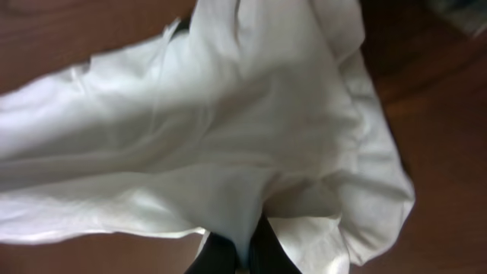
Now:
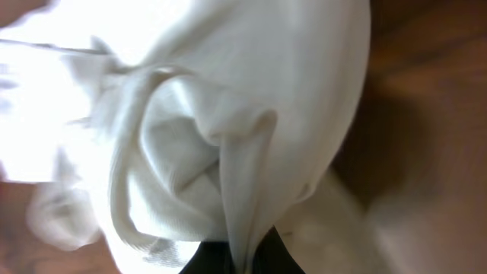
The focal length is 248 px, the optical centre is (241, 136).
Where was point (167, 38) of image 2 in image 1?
[230, 78]
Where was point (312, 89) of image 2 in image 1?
[351, 107]
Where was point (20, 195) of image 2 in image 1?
[13, 251]
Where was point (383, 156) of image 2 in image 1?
[403, 157]
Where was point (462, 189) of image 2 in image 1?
[462, 175]
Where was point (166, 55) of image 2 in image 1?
[228, 90]
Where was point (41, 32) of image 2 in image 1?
[102, 77]
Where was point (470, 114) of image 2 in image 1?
[454, 121]
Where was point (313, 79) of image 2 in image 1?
[350, 101]
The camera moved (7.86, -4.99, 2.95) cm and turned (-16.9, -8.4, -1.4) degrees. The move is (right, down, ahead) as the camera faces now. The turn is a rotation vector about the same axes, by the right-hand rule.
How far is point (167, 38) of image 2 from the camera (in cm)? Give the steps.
In image 1: (230, 78)
Lens distortion: small
Corrected for the turn = (230, 78) rotated by (16.9, 8.4, 1.4) degrees = (270, -8)
Parallax in x = 270 - 167 = 103 px
Pixels from centre = 270 - 241 = 29 px
Depth = (focal length · move right - pixels from centre · move ahead) / parallax = (248 · 7.86 - 29 · 2.95) / 103 = (1949.28 - 85.55) / 103 = 1863.73 / 103 = 18.1 cm
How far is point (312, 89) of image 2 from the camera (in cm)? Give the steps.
In image 1: (351, 107)
Lens distortion: small
Corrected for the turn = (351, 107) rotated by (16.9, 8.4, 1.4) degrees = (412, 25)
Parallax in x = 412 - 312 = 100 px
Pixels from centre = 412 - 241 = 171 px
Depth = (focal length · move right - pixels from centre · move ahead) / parallax = (248 · 7.86 - 171 · 2.95) / 100 = (1949.28 - 504.45) / 100 = 1444.83 / 100 = 14.4 cm
